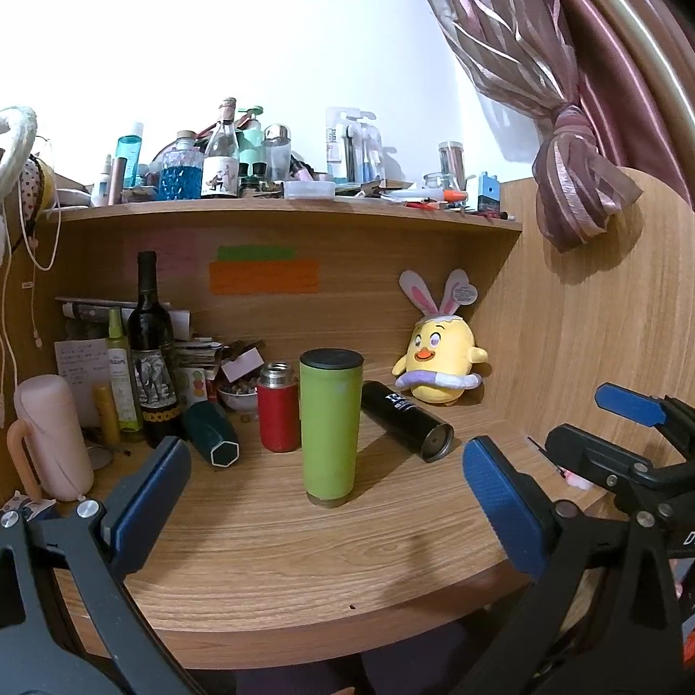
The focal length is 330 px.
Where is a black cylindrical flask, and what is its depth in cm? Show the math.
Location: (406, 420)
Opposite edges: (393, 438), (415, 404)
Apparent size = √((415 − 393)² + (438 − 404)²) = 40 px
True size ≈ 6.2 cm
Depth = focal length × true size ÷ apparent size = 330 × 6.2 ÷ 40 = 51.1 cm
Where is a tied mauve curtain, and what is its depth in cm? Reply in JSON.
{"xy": [574, 182], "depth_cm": 26.9}
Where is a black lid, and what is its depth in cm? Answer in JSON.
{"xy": [331, 359], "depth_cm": 32.1}
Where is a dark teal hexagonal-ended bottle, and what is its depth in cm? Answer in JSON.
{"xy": [211, 433], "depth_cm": 41.2}
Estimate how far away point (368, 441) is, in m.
0.505
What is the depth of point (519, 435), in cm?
49.2
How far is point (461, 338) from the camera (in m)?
0.588
